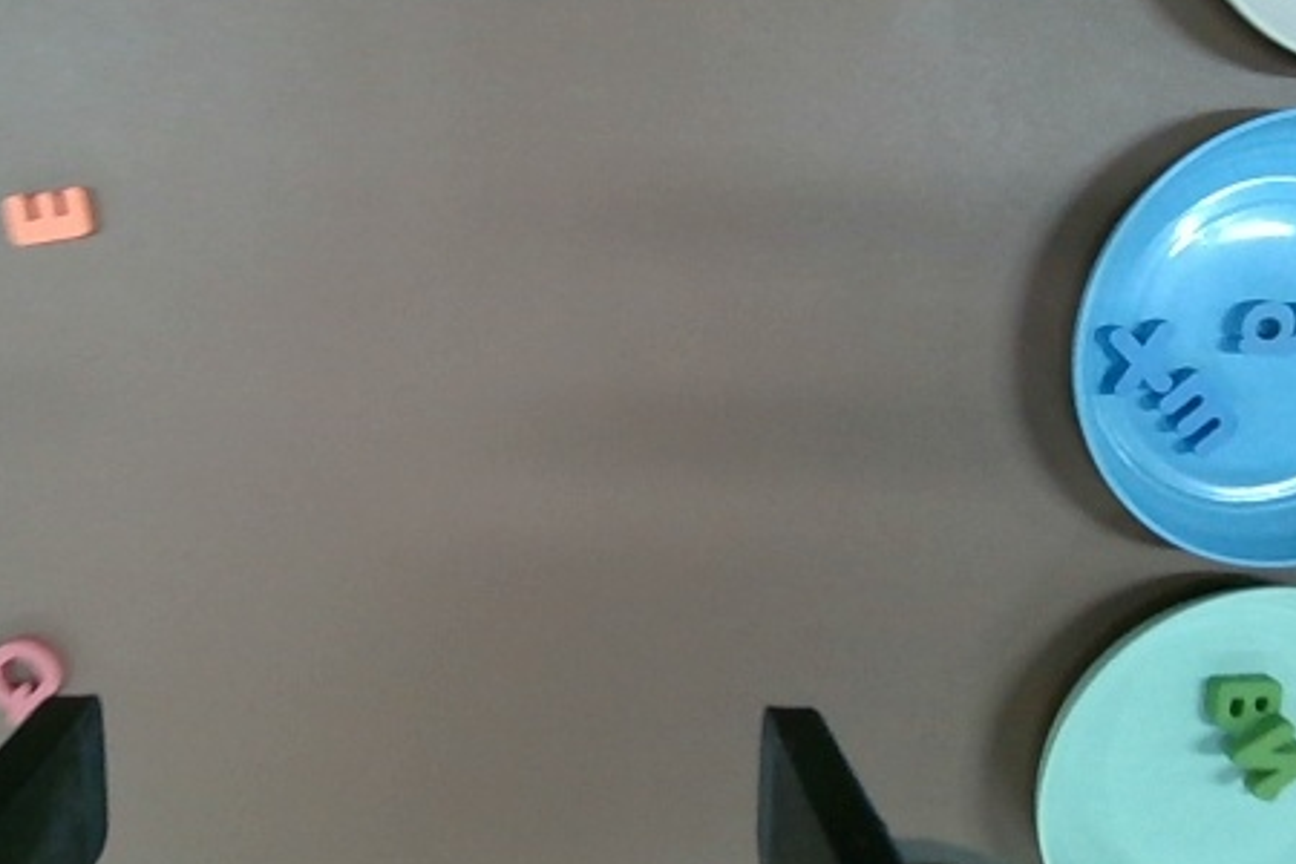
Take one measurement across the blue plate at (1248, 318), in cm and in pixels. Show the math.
Actual size ≈ 19.0 cm
Edge pixels: (1245, 125), (1245, 563)
Size in pixels = 563 - 125 = 438 px
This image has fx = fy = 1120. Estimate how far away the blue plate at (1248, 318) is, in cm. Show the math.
Distance = focal length * actual size / size in pixels = 1120 * 19.0 / 438 = 48.6 cm
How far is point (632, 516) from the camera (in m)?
0.491
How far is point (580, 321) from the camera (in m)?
0.474
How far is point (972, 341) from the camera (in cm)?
48.3
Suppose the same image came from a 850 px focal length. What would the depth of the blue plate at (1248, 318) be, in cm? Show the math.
Distance = focal length * actual size / size in pixels = 850 * 19.0 / 438 = 36.9 cm
